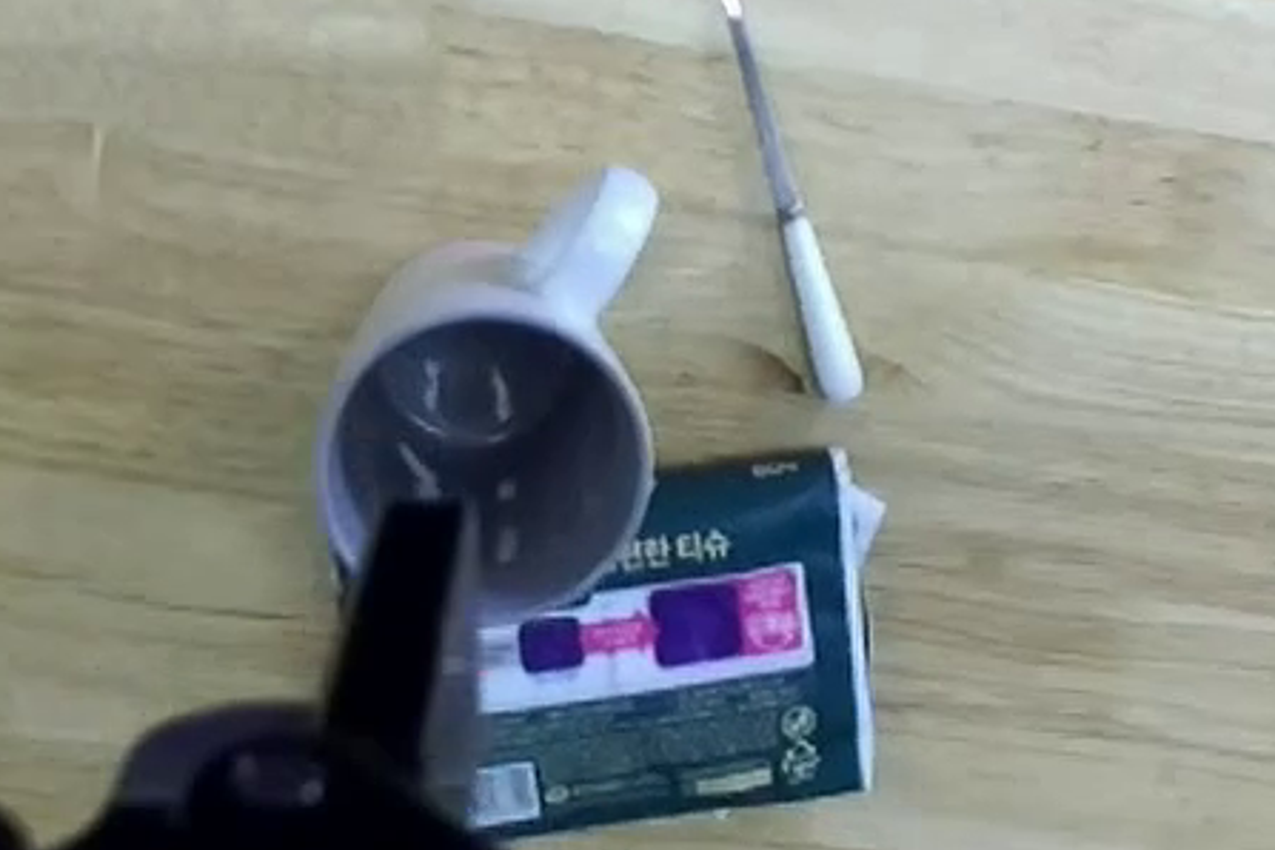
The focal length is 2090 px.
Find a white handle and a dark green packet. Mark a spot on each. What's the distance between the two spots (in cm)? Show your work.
White handle: at (805, 252), depth ~ 64.4 cm
Dark green packet: at (680, 694), depth ~ 64.7 cm
Offset across the image ~ 14.2 cm
Depth offset = 64.7 - 64.4 = 0.3 cm
Straight-line distance = sqrt(offset across the image**2 + depth offset**2) = sqrt(14.2**2 + 0.3**2) = 14.2 cm
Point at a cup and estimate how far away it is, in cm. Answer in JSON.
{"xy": [489, 409], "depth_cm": 64.1}
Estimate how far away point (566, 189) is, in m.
0.637
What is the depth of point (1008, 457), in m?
0.671
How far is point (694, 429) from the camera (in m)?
0.659
